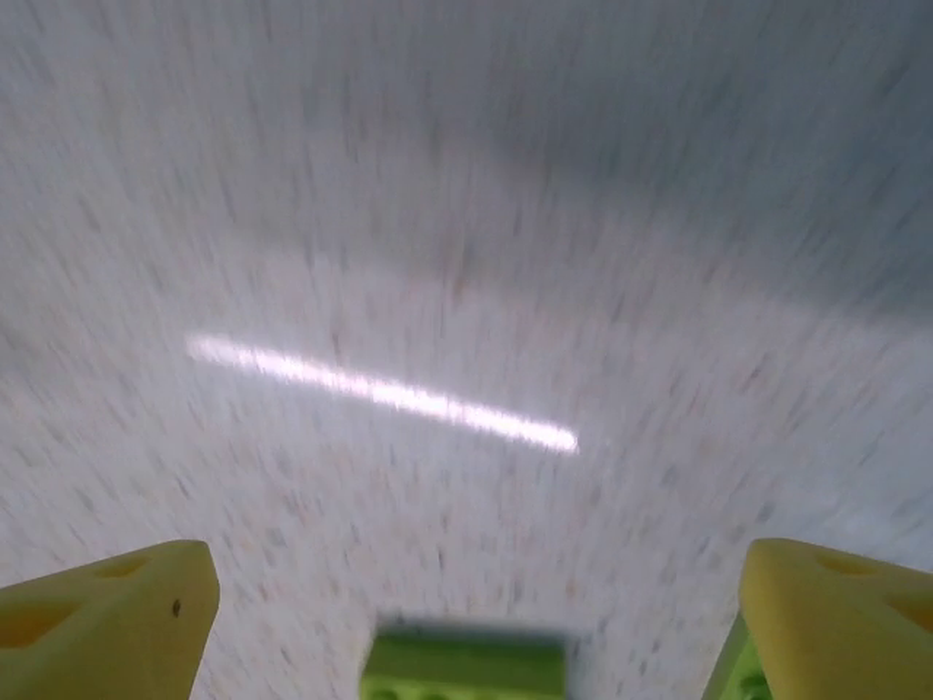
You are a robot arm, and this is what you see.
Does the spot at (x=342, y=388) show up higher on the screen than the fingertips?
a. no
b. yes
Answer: b. yes
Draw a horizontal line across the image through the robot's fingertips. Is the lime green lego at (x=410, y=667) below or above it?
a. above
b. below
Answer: b. below
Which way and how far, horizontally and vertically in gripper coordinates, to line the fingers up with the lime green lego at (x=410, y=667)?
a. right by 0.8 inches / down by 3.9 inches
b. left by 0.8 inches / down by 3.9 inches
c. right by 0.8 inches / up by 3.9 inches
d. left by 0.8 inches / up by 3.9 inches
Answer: b. left by 0.8 inches / down by 3.9 inches
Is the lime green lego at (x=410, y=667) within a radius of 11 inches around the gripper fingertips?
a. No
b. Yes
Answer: b. Yes
